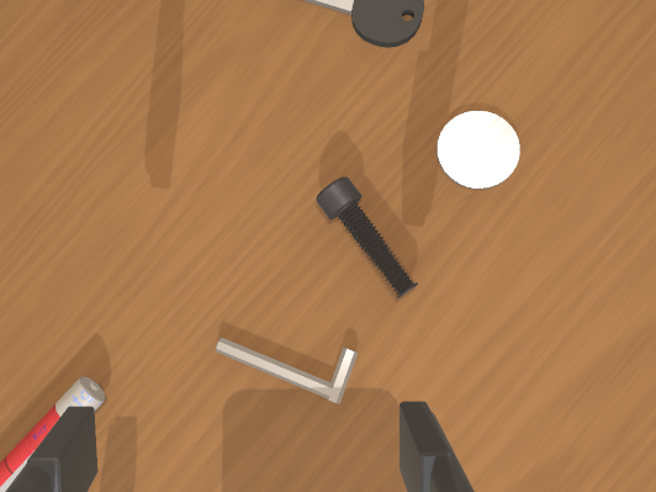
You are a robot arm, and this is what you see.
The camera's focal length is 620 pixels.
[request] How far do I need to slide sideways to line up with the battery? Round it.
[reply] left: 7 centimeters
[request] Closer to the TCP: the hex key at 295,374 or the coin?
[reply] the hex key
[request] Compute the distance from the fingertips to the bolt. Round it.
[reply] approximately 7 centimeters
[request] Lateral offset direction of the key at 364,5 relative to the TCP: left or right?
[reply] right
